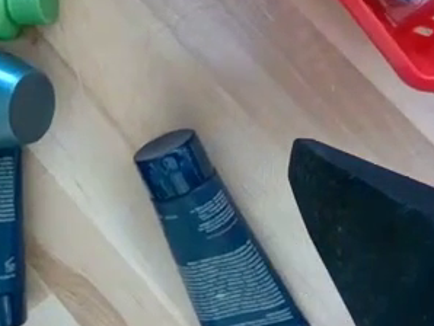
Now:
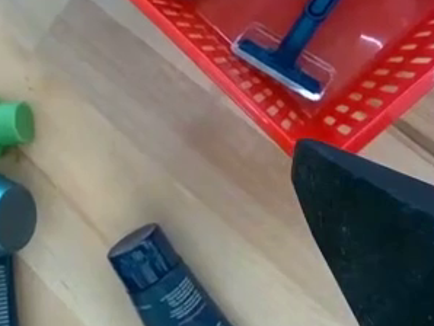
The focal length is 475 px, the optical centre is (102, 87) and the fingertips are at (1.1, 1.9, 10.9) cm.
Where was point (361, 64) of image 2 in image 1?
out of view
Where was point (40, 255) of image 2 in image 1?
[52, 150]
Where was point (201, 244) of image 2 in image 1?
[238, 155]
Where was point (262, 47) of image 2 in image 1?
out of view
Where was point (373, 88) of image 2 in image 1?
out of view
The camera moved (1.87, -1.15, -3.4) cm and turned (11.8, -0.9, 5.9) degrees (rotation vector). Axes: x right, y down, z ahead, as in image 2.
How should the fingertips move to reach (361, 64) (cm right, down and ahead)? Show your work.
Same point in image 1: out of view, so can't triangulate
Estimated depth ≈ 20.5 cm
Right of the camera = (x − centre x) × depth ÷ focal length = (361 − 102) × 20.5 ÷ 475 = 11.2 cm
Down from the camera = (y − centre y) × depth ÷ focal length = (64 − 87) × 20.5 ÷ 475 = -1.0 cm
From the fingertips = (right, down, depth) − fingertips = (11.2, -1.0, 20.5) − (1.1, 1.9, 10.9) = (10.1, -2.9, 9.6) cm
Would closing now pinch that exact spot? no
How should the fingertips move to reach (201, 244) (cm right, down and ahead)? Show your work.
Same point in image 1: (238, 155)
Lens distortion: small
Corrected for the turn = (238, 155) rotated by (-11.8, 0.9, -5.9) degrees = (265, 244)
Parallax in x = 265 − 201 = 64 px
Pixels from centre = 265 − 102 = 163 px
Depth = (focal length × move right − pixels from centre × move ahead) ÷ parallax = (475 × 1.87 − 163 × (-3.4)) ÷ 64 = (888.25 − (-554.2)) ÷ 64 = 1442.45 ÷ 64 = 22.5 cm
Right of the camera = (x − centre x) × depth ÷ focal length = (201 − 102) × 22.5 ÷ 475 = 4.7 cm
Down from the camera = (y − centre y) × depth ÷ focal length = (244 − 87) × 22.5 ÷ 475 = 7.4 cm
From the fingertips = (right, down, depth) − fingertips = (4.7, 7.4, 22.5) − (1.1, 1.9, 10.9) = (3.6, 5.5, 11.6) cm
Would closing now pinch that exact spot? no
